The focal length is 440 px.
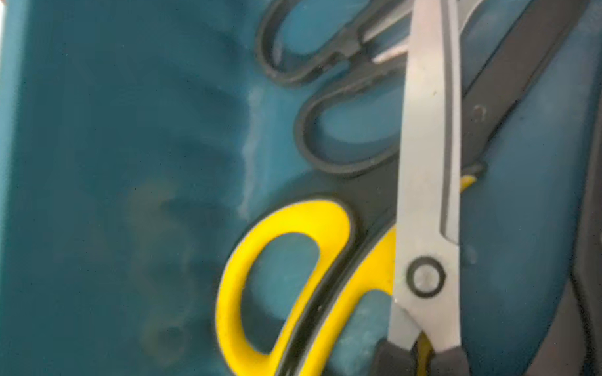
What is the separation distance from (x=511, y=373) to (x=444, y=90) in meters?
0.075

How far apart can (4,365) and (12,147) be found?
0.039 metres

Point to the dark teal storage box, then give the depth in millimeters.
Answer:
(87, 220), 113 millimeters

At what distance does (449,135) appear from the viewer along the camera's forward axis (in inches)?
4.09

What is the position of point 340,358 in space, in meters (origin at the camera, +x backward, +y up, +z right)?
(-0.134, -0.049, 0.013)

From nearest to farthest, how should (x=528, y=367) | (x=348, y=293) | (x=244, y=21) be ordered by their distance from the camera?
1. (x=528, y=367)
2. (x=348, y=293)
3. (x=244, y=21)

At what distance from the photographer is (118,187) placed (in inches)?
4.68

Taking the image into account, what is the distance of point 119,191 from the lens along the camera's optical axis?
0.392 feet

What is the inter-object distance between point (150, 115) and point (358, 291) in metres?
0.070

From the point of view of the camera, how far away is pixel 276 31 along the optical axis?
0.149 m

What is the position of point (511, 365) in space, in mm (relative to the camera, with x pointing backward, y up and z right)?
(-112, -47, 59)

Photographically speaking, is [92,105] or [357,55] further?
[357,55]

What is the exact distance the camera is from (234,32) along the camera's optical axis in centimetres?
14.8

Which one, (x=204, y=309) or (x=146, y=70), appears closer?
(x=146, y=70)

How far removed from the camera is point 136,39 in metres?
0.121

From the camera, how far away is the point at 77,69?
0.109m

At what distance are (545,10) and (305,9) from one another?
74 millimetres

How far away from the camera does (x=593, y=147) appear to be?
10.1 centimetres
